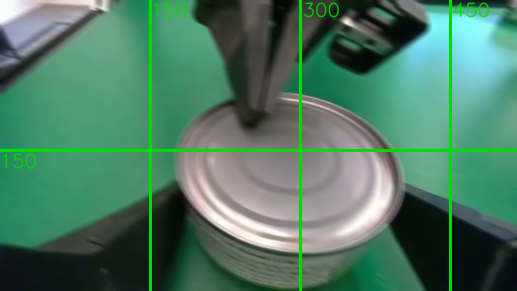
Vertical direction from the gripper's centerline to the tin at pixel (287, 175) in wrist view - up
